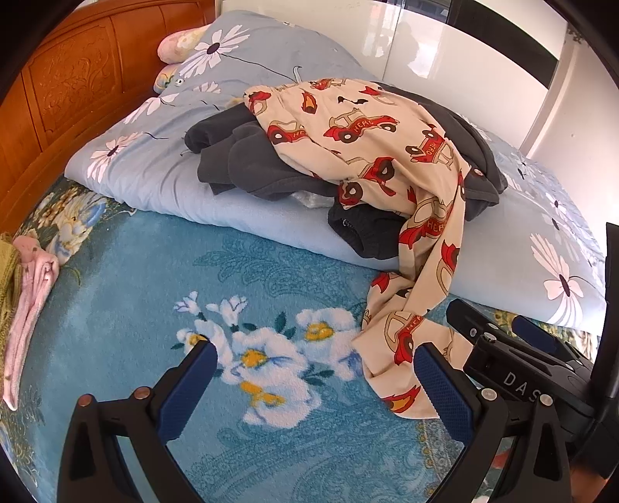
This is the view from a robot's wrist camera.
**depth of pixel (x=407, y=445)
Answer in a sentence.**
I'd estimate 185 mm.

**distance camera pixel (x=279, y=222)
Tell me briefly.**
About 281 mm.

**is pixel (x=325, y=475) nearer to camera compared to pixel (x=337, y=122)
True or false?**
true

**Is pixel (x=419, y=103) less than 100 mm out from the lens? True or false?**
false

